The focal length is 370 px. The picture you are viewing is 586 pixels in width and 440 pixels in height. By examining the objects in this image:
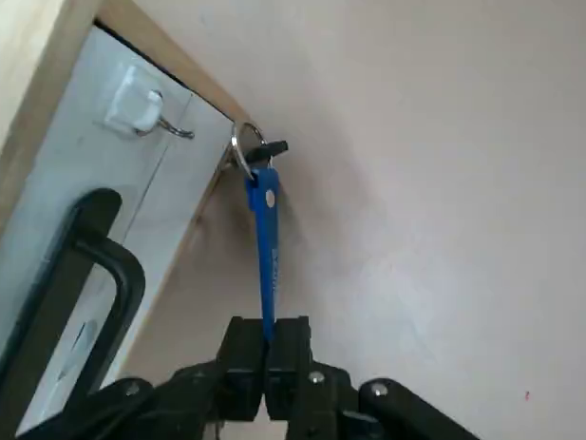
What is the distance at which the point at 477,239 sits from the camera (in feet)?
0.96

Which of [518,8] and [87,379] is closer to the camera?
[87,379]

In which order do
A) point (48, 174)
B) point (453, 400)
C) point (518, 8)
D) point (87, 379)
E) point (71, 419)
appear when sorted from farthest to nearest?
1. point (453, 400)
2. point (518, 8)
3. point (87, 379)
4. point (48, 174)
5. point (71, 419)

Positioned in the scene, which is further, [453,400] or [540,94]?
[453,400]

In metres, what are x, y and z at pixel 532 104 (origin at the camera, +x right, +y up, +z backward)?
(0.184, 0.089, -0.280)

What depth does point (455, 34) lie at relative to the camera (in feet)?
0.92

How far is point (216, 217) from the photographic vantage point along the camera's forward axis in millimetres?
310

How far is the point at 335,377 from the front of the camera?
0.10m

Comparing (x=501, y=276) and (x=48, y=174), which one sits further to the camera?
(x=501, y=276)

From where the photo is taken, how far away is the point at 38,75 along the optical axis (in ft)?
0.32

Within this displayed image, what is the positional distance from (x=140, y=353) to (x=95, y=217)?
0.22m

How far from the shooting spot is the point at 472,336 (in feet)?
0.98

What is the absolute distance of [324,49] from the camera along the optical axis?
292 millimetres

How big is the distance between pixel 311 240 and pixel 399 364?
0.418 feet

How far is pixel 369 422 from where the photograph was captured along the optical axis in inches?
3.54

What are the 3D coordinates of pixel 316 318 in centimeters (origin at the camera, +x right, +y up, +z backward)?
(2.0, -8.3, -30.9)

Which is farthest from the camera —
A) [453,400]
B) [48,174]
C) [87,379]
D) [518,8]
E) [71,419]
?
[453,400]

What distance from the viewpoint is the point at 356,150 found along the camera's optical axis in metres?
0.29

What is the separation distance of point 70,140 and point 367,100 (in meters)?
0.23

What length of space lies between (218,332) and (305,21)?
267 millimetres

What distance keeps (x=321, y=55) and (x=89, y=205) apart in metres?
0.22

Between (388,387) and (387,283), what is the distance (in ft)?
0.69

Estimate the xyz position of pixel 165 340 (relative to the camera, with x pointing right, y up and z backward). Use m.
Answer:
(-0.112, -0.107, -0.323)
